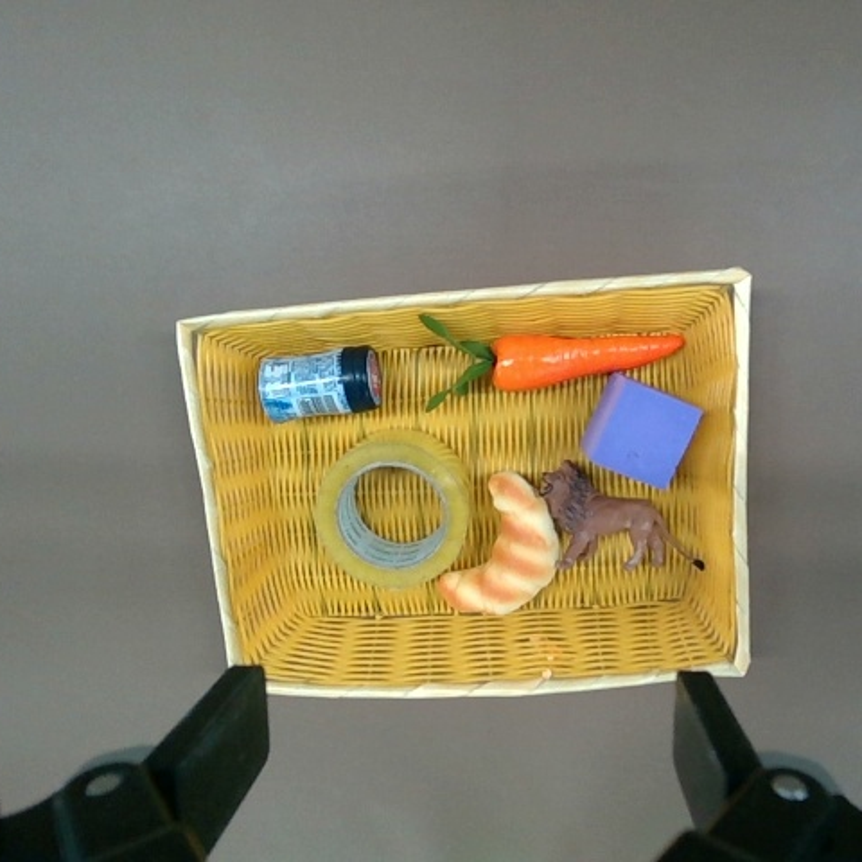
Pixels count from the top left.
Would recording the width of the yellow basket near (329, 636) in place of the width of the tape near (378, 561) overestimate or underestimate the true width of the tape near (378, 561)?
Overestimate
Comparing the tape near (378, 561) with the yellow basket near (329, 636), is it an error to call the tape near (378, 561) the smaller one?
No
